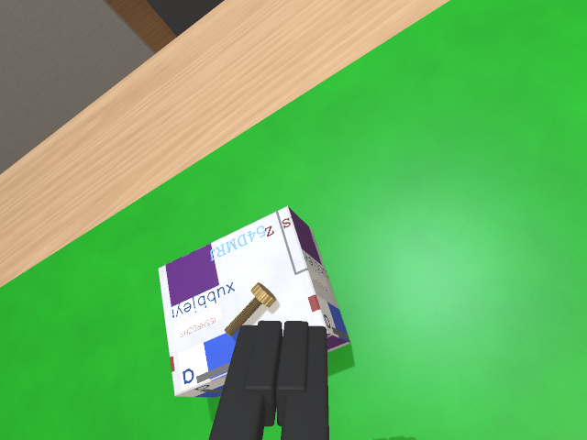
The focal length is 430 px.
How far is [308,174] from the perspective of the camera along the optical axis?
0.888 feet

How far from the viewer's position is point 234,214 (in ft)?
0.93

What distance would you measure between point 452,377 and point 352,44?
22.2 cm

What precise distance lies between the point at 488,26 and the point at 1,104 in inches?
66.32

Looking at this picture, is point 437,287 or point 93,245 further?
point 93,245

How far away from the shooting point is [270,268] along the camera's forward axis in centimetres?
21.4

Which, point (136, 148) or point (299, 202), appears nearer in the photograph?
point (299, 202)

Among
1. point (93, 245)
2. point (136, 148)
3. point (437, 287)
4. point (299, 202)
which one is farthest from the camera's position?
point (136, 148)

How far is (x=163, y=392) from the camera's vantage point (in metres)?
0.25

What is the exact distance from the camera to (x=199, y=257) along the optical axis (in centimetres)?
23.4

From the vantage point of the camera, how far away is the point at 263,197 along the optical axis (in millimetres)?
278

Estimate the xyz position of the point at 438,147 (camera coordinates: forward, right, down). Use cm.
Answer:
(24.2, 8.3, -4.2)

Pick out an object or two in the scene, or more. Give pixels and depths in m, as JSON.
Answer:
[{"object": "bolt", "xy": [251, 307], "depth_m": 0.201}, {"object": "box", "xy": [224, 293], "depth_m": 0.219}]

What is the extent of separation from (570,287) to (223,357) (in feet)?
0.54

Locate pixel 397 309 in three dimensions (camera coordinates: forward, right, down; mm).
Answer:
(218, 53, 46)

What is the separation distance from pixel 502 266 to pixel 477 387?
58 millimetres

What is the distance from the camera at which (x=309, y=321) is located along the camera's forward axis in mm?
195

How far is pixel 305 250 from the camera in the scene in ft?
0.72
